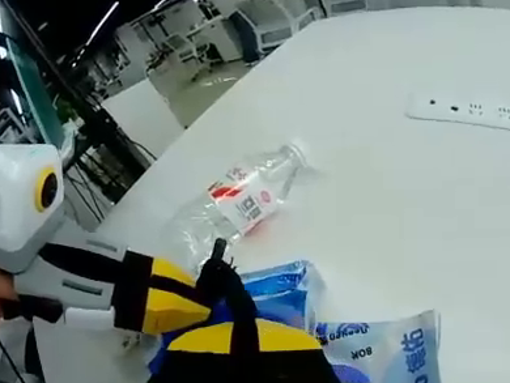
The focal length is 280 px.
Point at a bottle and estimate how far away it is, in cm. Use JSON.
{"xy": [254, 187], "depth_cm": 25.8}
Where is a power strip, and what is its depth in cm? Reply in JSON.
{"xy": [446, 107], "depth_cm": 25.5}
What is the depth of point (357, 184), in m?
0.258
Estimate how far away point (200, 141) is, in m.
0.513
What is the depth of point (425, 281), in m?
0.161
